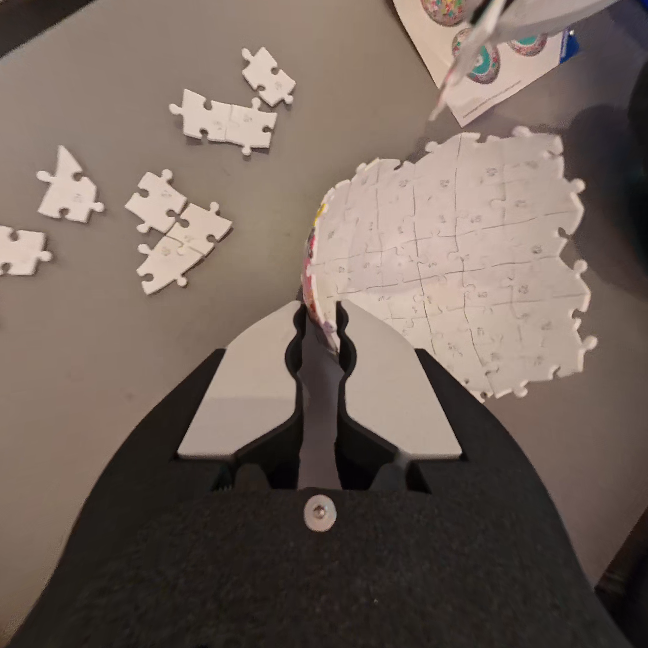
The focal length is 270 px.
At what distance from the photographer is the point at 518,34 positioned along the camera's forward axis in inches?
2.81

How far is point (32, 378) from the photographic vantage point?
157mm

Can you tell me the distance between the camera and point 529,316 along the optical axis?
0.462 feet

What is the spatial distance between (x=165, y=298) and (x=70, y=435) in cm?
9.6

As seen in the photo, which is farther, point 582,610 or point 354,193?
point 354,193

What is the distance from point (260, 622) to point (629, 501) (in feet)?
1.24

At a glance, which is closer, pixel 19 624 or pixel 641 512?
pixel 19 624

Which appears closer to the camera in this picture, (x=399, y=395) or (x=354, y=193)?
(x=399, y=395)

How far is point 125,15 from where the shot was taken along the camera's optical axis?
0.17 m

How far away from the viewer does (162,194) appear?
170 mm

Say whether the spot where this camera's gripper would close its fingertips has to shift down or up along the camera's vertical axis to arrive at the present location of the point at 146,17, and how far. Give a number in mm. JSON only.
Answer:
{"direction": "up", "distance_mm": 184}

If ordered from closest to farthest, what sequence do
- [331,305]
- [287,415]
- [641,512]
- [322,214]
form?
[287,415]
[322,214]
[331,305]
[641,512]

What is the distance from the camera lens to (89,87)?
164 mm

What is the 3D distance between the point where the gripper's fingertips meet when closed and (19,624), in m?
0.25

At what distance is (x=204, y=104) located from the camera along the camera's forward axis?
176 mm

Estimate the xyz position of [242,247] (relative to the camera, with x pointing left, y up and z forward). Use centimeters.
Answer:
(5.5, 5.1, 18.2)

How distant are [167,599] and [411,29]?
1.068ft

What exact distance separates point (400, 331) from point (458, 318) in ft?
0.11

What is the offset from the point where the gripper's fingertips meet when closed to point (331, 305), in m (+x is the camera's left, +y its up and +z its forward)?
(-0.006, 0.001, 0.010)

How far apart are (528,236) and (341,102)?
159 millimetres

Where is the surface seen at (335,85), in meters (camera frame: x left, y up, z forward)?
(-0.008, 0.172, 0.196)

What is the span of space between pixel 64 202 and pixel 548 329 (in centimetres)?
27.4

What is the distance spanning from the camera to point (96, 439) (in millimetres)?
163

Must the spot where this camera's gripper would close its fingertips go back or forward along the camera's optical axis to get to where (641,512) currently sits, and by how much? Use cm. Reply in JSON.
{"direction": "forward", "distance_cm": 10.9}

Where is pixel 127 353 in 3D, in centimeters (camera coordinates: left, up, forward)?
(12.1, -1.8, 16.7)

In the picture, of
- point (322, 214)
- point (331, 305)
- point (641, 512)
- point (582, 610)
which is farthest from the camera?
point (641, 512)

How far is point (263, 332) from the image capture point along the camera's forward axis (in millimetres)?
102
